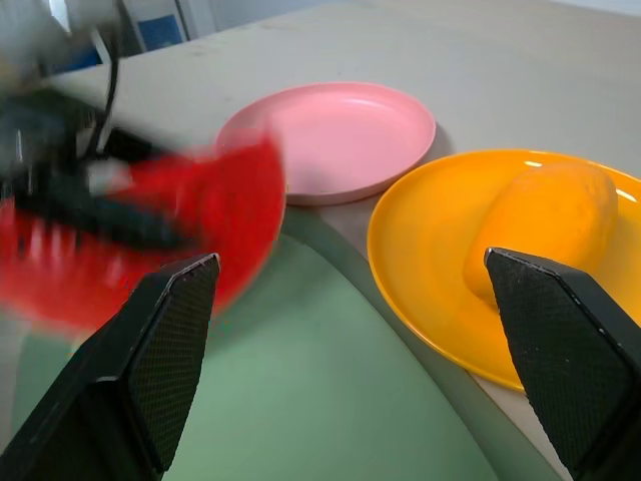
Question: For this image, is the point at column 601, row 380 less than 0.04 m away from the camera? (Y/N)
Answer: N.

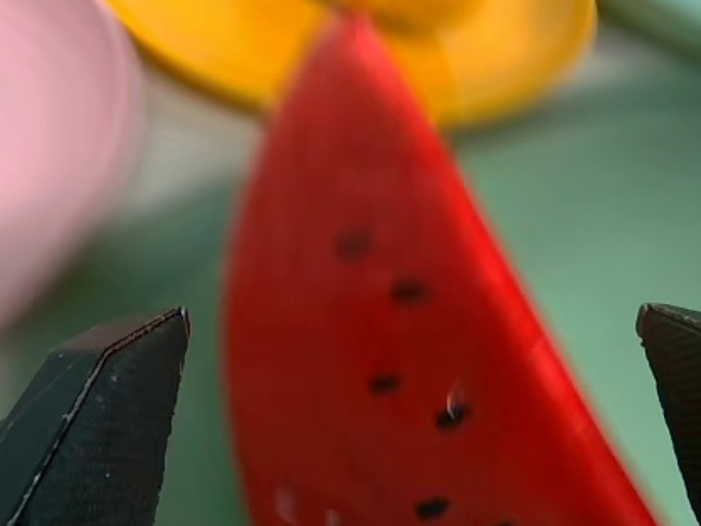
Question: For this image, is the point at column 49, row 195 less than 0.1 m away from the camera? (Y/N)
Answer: N.

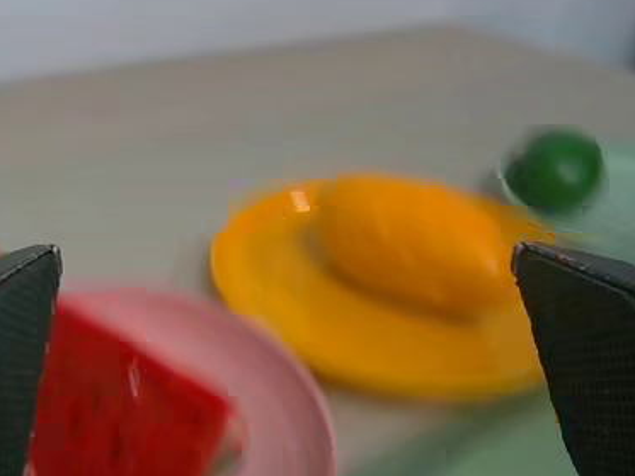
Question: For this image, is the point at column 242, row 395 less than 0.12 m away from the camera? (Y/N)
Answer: N.

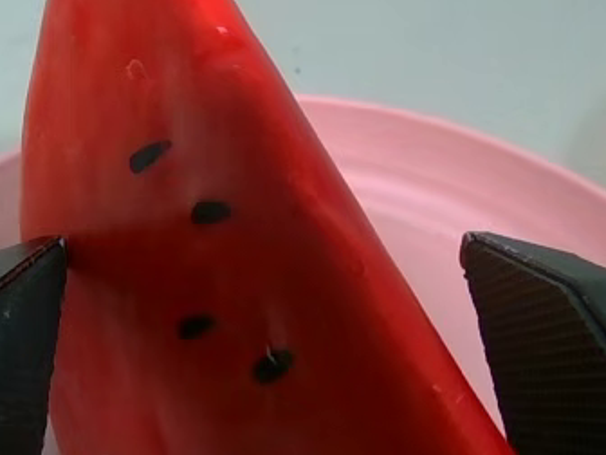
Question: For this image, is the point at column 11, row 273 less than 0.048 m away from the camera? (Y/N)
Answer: N.

